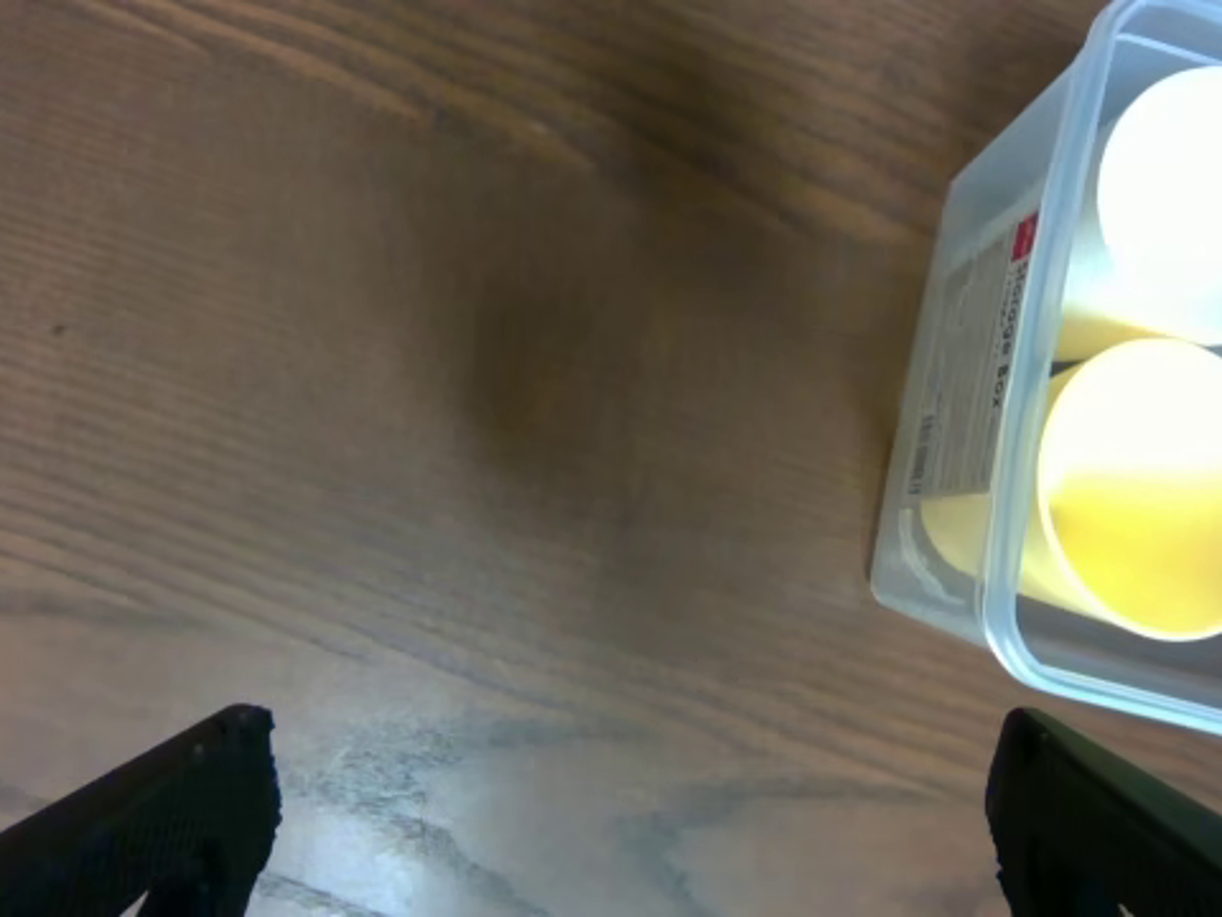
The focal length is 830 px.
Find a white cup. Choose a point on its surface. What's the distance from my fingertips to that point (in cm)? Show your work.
Where the fingertips would meet: pixel (614, 752), depth ≈ 9.5 cm
White cup: pixel (1213, 233), depth ≈ 22.3 cm
Ahead = object depth − fingertip depth = 22.3 − 9.5 = 12.8 cm
Right of the fingertips ≈ 16.1 cm
Down from the fingertips ≈ -9.5 cm
Straight-line distance = √(ahead² + right² + down²) = √(12.8² + 16.1² + (-9.5)²) = 22.7 cm
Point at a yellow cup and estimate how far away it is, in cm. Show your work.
Position in the image: (1167, 492)
Edge pixels: (1144, 636), (1191, 344)
Size in pixels = √((1191 − 1144)² + (636 − 344)²) = 296 px
Physical size ≈ 7.8 cm
Depth = focal length × physical size ÷ size in pixels = 830 × 7.8 ÷ 296 = 21.9 cm
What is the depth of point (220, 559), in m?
0.26
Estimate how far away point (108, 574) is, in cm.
25.8
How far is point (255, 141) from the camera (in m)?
0.28
